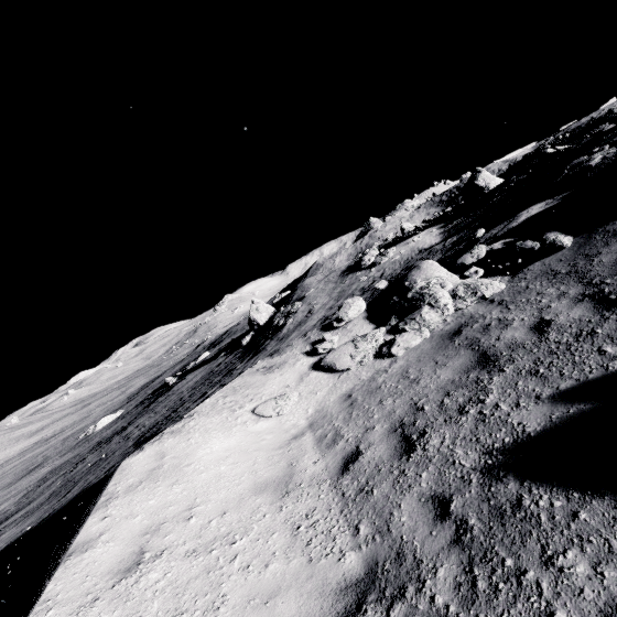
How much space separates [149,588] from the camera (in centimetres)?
436

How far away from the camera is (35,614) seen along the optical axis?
14.1 ft

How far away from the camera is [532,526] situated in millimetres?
3187

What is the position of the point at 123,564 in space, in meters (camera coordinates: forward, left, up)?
(4.81, 2.50, -3.50)

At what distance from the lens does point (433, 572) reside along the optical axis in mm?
3328

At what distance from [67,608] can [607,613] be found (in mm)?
5590

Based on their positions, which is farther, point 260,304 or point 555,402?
point 260,304

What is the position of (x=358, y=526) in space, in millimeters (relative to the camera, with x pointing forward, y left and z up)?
(4390, -647, -2784)

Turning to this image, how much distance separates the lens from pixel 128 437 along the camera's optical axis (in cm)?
3374

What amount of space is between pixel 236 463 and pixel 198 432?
1812 mm

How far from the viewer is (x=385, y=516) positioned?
14.1ft

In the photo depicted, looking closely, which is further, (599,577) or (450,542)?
(450,542)

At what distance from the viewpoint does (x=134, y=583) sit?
14.7ft

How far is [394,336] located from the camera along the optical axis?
8926 mm

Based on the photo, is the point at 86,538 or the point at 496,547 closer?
the point at 496,547

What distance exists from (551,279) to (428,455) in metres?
5.35

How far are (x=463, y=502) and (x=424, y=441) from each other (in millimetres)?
1321

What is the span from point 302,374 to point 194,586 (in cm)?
599

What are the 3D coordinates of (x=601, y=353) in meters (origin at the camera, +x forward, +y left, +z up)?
(4.72, -4.07, -0.63)

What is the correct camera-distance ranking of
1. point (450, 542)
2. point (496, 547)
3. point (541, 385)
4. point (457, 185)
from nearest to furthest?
point (496, 547) → point (450, 542) → point (541, 385) → point (457, 185)

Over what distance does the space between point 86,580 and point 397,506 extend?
4193 mm

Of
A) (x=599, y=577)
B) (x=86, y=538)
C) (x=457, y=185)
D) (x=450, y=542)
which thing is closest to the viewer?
(x=599, y=577)

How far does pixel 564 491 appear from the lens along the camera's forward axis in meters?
3.30
